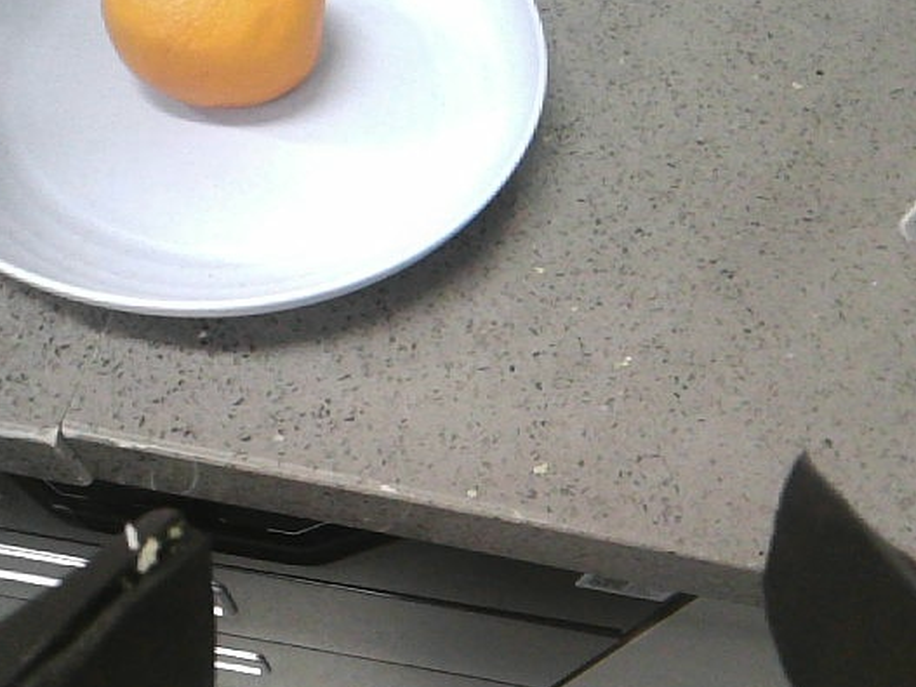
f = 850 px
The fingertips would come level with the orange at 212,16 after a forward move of 0.186 meters.
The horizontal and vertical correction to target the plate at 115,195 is 0.122 meters left and 0.012 meters up.
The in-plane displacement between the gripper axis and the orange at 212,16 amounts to 0.083 meters left and 0.068 meters up.
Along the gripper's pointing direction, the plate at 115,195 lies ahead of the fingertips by 0.188 meters.
